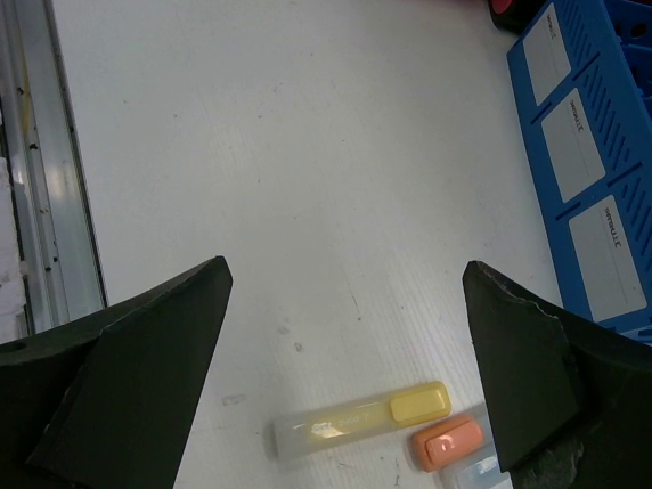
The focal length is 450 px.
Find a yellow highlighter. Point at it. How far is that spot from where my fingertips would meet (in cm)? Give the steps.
Where the fingertips would meet: at (346, 272), depth ≈ 14.9 cm
Yellow highlighter: at (315, 431), depth ≈ 28.1 cm
Forward = object depth - fingertip depth = 28.1 - 14.9 = 13.2 cm
Right of the fingertips ≈ -2.5 cm
Down from the fingertips ≈ 11.6 cm
Total distance = sqrt(forward^2 + right^2 + down^2) = sqrt(13.2^2 + (-2.5)^2 + 11.6^2) = 17.7 cm
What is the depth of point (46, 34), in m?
0.355
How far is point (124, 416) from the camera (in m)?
0.086
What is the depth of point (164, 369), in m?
0.103
